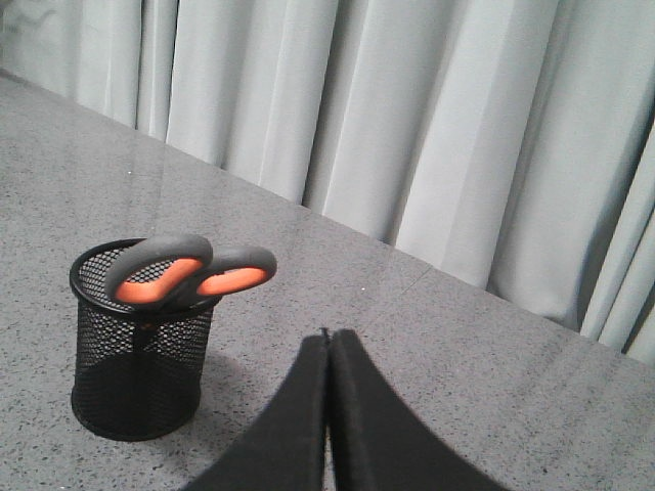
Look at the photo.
<question>Has the surface at (617, 171) got more than 12 inches of space between it and the camera?</question>
<answer>yep</answer>
<question>Measure the straight-line distance from the surface at (471, 74) to the surface at (289, 172). No need to be exact. Tell me briefly.</question>
<answer>Roughly 11 inches in a straight line.</answer>
<question>Distance of the surface at (471, 74) from the lens? No need to be exact. Tell me briefly.</question>
<answer>Roughly 23 inches from the viewpoint.</answer>
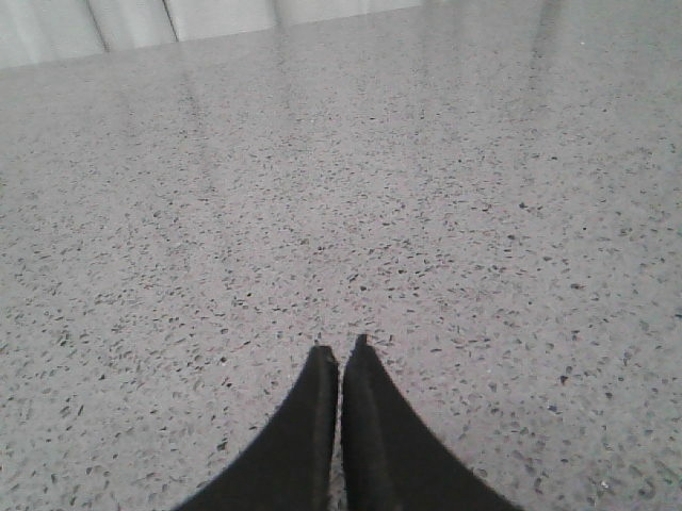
<question>Has the surface at (469, 225) got more than 6 inches of space between it and the camera?</question>
<answer>yep</answer>
<question>Measure the straight-line distance from the surface at (292, 476) to the surface at (208, 219). No need to be exact. Tell me briefly.</question>
<answer>Roughly 8 inches in a straight line.</answer>
<question>Distance of the surface at (645, 73) from the lens? No need to be exact. Tell me briefly.</question>
<answer>Roughly 13 inches from the viewpoint.</answer>
